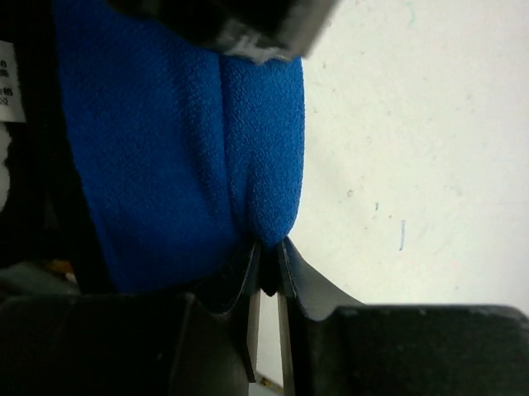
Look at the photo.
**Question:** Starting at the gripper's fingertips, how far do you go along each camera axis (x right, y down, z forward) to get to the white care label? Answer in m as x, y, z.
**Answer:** (-0.078, -0.046, -0.050)

